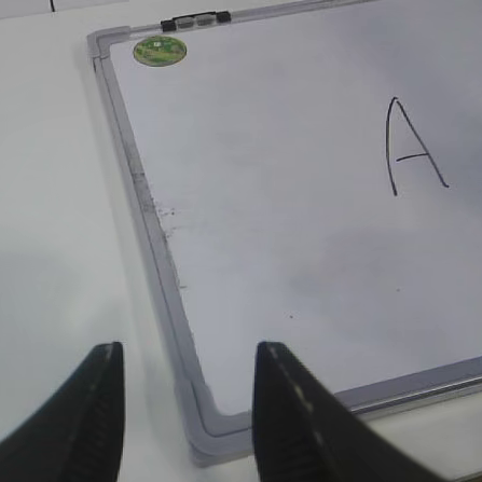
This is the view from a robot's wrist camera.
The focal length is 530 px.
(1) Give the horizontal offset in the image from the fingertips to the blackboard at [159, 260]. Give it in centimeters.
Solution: left by 1.9 cm
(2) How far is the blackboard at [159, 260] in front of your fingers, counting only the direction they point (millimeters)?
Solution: 248 mm
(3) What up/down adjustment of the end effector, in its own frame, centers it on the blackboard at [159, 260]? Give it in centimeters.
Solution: down by 7.2 cm
